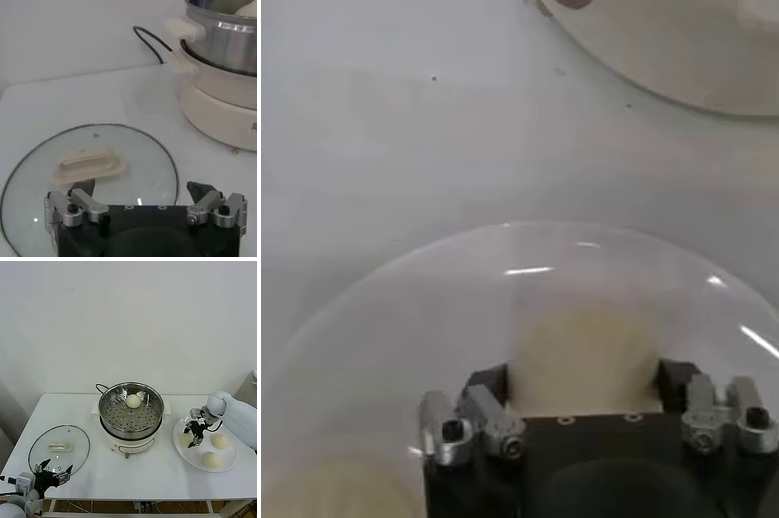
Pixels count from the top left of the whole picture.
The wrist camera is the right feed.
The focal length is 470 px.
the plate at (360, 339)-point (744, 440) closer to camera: point (744, 440)
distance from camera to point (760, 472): 14 cm
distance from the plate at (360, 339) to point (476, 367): 6 cm
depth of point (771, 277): 24 cm
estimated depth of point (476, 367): 24 cm
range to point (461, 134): 26 cm
